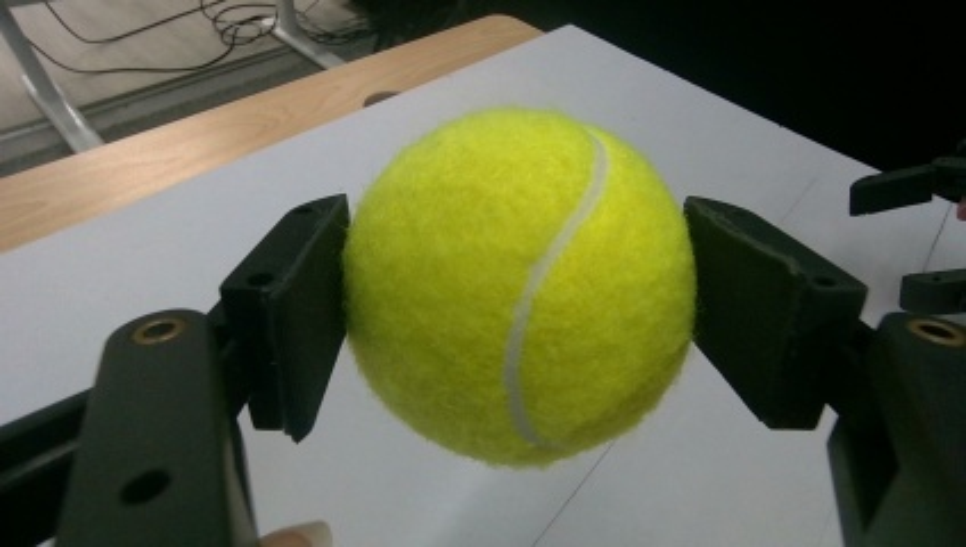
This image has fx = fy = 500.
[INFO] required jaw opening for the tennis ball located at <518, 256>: 65 millimeters
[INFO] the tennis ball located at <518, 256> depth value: 78 millimeters
